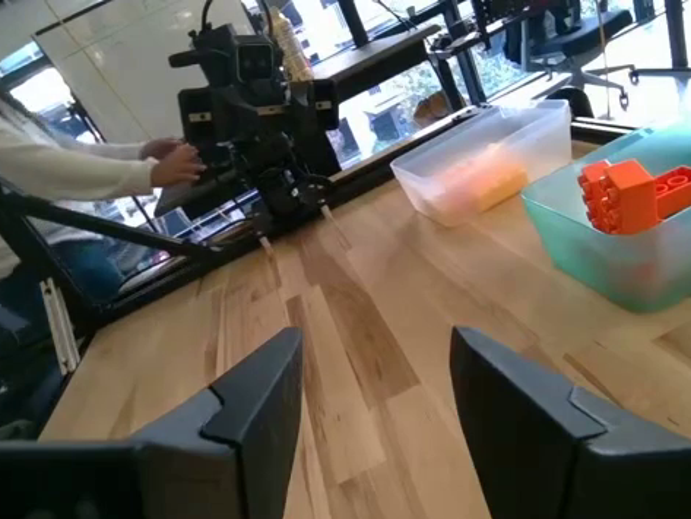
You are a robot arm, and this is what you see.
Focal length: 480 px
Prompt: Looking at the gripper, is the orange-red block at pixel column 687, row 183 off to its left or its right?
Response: Right, judging by the image.

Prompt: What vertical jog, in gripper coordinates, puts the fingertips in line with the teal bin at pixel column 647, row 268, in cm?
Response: Shift 4.7 centimeters down.

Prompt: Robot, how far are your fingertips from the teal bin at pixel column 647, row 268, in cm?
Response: The gap is 25.0 centimeters.

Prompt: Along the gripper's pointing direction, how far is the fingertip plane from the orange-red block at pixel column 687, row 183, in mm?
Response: About 279 millimeters along the axis.

